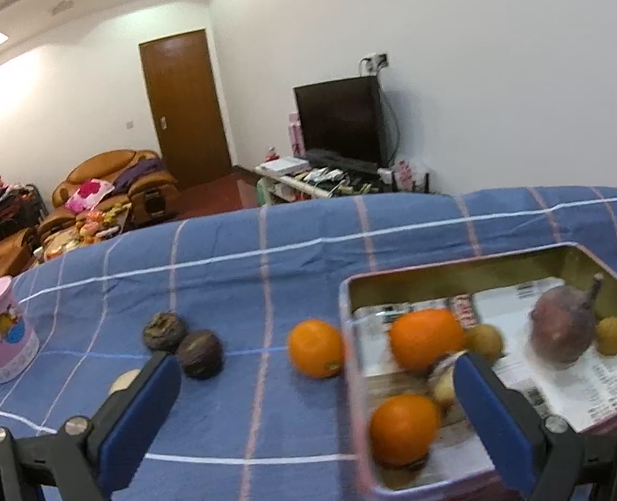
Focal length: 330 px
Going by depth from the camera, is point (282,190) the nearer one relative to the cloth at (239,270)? No
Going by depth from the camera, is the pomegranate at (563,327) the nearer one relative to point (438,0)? Yes
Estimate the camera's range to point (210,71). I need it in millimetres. I'd say 3748 mm.
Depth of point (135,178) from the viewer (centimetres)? Approximately 305.6 cm.
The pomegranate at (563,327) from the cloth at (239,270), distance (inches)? Somewhere around 9.8 in.
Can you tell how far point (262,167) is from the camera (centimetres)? About 221.1 cm.
